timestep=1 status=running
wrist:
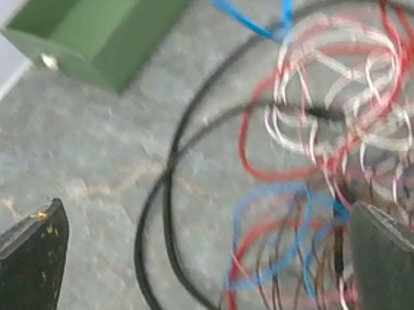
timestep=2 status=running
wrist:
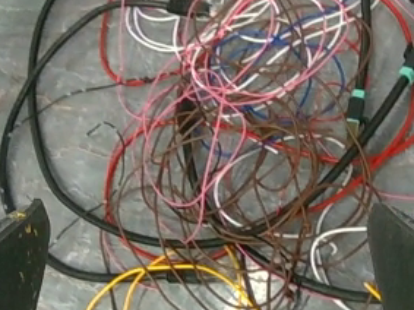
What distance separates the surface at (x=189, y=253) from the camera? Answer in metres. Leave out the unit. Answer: 0.366
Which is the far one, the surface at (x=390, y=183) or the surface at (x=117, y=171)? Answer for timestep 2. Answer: surface at (x=117, y=171)
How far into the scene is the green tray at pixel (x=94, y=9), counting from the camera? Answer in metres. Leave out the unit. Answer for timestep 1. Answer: 0.735
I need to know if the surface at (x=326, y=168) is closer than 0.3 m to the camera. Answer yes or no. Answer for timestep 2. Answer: No
